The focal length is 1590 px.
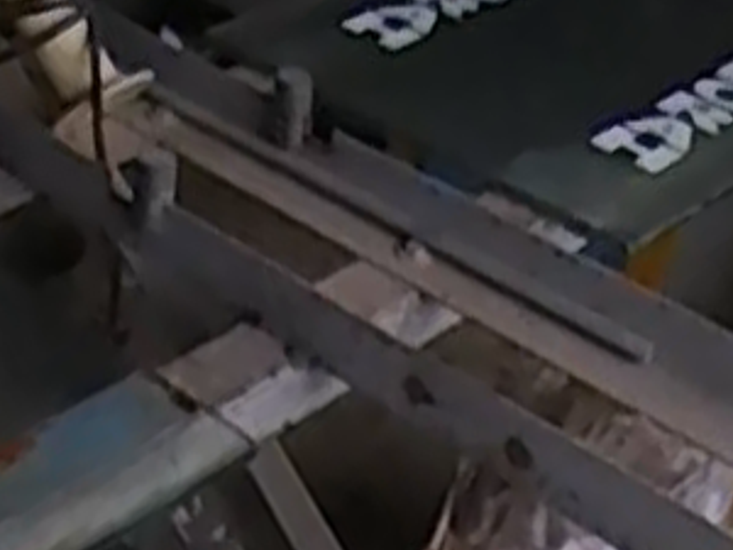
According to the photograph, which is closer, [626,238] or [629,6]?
[626,238]

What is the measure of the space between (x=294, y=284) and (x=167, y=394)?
12.4 centimetres

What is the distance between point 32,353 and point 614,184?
803 mm

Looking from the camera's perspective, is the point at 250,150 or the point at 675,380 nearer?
the point at 675,380

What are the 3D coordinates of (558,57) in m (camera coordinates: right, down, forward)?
(0.166, -0.189, 1.425)

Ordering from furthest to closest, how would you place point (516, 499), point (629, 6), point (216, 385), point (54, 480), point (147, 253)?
point (516, 499) > point (629, 6) > point (147, 253) > point (216, 385) > point (54, 480)

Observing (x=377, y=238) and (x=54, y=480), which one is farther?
(x=377, y=238)

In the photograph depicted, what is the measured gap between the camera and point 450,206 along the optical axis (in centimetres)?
112.8

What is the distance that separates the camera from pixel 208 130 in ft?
4.195

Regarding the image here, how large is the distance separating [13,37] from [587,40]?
0.514 m

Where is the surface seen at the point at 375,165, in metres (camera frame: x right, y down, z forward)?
(0.006, -0.079, 1.162)

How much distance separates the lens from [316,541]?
1.256 m

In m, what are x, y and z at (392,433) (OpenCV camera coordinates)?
(0.041, 0.253, 2.531)

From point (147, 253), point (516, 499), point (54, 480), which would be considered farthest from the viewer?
point (516, 499)

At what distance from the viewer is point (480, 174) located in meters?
1.228

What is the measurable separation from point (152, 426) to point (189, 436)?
0.026 meters

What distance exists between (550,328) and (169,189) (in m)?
0.274

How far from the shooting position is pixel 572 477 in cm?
87.6

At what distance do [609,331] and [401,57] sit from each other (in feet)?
1.574

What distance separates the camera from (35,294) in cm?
174.4

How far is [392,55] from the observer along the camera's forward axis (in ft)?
4.726

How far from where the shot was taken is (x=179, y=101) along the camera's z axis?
130.2 cm

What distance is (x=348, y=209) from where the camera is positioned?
3.852 feet
